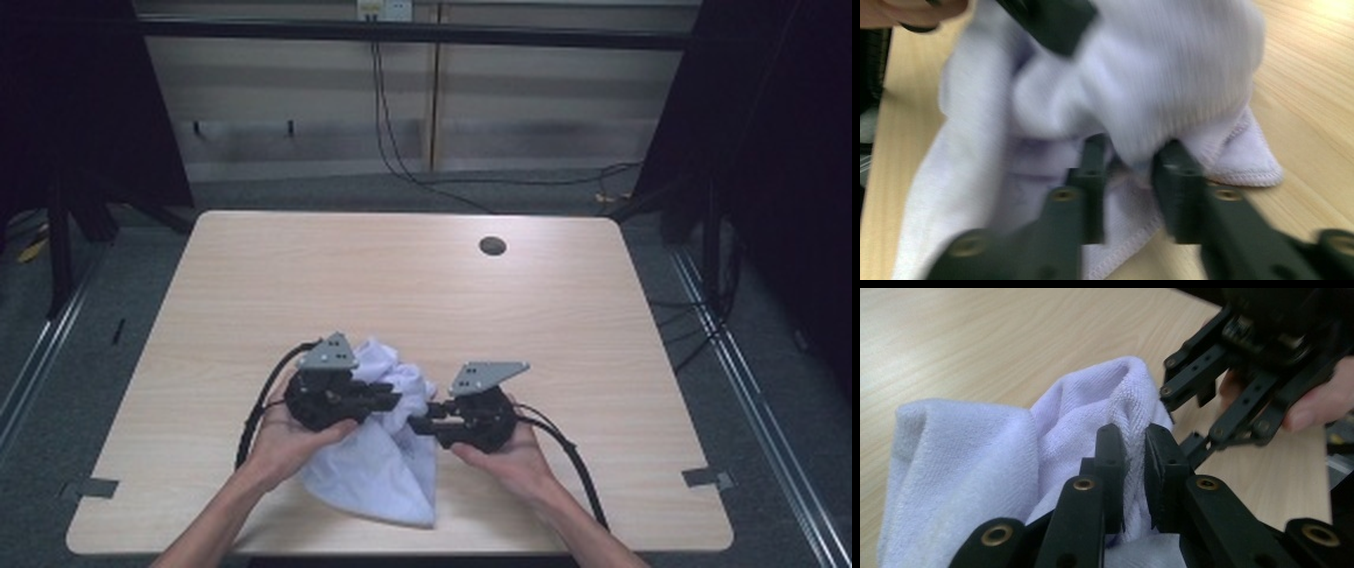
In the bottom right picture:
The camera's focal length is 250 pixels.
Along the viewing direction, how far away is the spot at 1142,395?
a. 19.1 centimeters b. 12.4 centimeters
b
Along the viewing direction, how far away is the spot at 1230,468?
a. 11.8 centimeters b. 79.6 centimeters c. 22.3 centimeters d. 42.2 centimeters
c
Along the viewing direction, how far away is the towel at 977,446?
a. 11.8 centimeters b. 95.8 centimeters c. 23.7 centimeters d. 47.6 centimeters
a
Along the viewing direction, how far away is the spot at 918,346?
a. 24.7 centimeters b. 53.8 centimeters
a
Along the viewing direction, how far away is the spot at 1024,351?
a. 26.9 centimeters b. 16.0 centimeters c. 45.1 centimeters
a
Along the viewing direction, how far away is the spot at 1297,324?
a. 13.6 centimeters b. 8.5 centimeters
a
